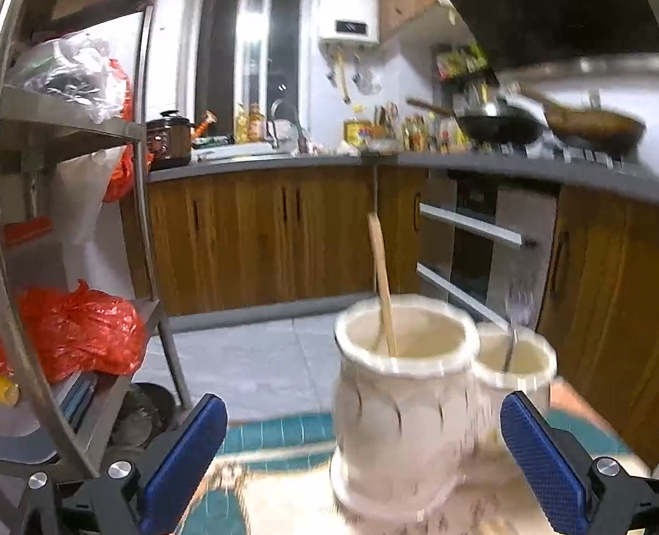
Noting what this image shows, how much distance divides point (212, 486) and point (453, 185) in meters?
0.97

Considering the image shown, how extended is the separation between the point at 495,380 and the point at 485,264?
71.8 cm

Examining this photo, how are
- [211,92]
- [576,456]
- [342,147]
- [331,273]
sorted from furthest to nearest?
[211,92] → [331,273] → [342,147] → [576,456]

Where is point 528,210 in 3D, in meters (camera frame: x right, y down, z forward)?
(0.440, -0.139, 0.661)

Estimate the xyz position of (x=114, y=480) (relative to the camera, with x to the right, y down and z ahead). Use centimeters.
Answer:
(-5.3, 4.8, 5.6)

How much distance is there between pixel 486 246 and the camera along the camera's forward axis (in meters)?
0.83

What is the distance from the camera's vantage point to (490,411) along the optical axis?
192mm

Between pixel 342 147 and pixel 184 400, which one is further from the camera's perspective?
pixel 342 147

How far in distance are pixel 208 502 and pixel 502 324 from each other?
72.8cm

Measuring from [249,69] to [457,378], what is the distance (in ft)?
7.43

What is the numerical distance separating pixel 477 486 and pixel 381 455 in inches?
5.26

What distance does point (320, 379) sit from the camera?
48.30 inches

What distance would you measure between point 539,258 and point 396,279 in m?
0.83

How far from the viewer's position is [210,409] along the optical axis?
10.0 centimetres

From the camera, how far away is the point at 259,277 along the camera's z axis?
1.59 meters

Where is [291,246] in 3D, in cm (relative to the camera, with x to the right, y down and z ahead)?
(-17.8, -10.1, 157.5)

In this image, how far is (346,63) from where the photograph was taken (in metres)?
1.86

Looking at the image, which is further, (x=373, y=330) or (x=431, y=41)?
(x=431, y=41)

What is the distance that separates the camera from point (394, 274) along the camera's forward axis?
147.5 centimetres

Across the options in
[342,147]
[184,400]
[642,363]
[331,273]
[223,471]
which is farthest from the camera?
[331,273]

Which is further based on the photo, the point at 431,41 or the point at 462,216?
the point at 431,41

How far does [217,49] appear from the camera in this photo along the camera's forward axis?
1791 millimetres

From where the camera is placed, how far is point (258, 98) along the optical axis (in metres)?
1.95
